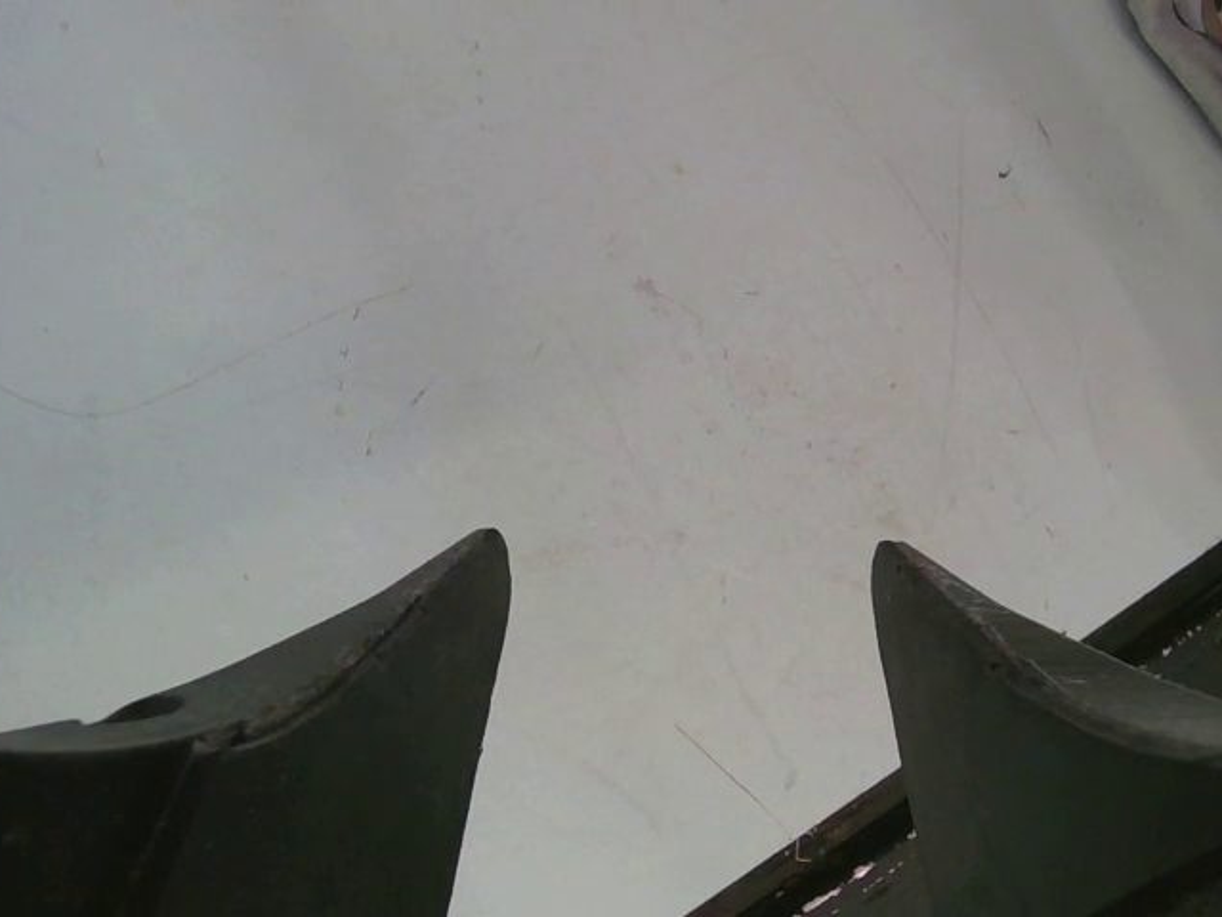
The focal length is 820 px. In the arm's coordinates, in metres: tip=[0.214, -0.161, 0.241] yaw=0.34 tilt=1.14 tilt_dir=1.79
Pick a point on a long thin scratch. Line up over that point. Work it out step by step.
Long thin scratch: pixel (84, 415)
Spot straight below the gripper: (559, 622)
Gap right in the picture ~ -0.199 m
Gap up in the picture ~ 0.082 m
Picture right, in the arm's axes = (cos(yaw), sin(yaw)) = (cos(0.34), sin(0.34)) = (0.943, 0.333)
Picture up, in the arm's axes = (-sin(yaw), cos(yaw)) = (-0.333, 0.943)
Move = gap right * picture right + gap up * picture up = -0.199 * (0.943, 0.333) + 0.082 * (-0.333, 0.943) = (-0.215, 0.011) m
Target = tip + move = (0.214, -0.161) + (-0.215, 0.011) = (-0.001, -0.150) m
Distance to move = sqrt((-0.215)**2 + 0.011**2) = 0.215 m
Lined up before moving (within 0.02 m)? 0.215 >= 0.02, so no
